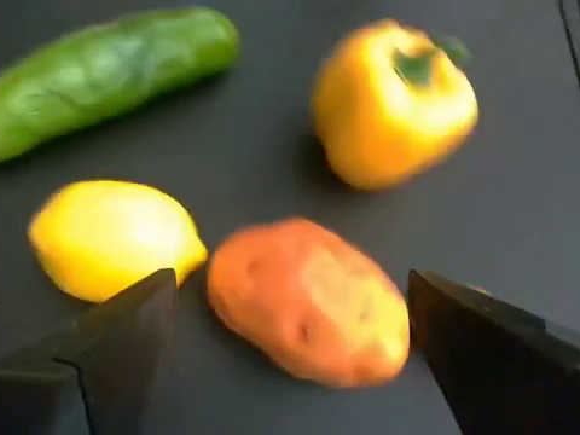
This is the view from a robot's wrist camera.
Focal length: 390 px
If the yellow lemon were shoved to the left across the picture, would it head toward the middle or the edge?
the edge
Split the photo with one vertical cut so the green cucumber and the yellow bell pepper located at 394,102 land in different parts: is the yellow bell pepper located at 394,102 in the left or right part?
right
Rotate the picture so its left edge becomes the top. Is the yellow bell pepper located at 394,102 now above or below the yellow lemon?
below
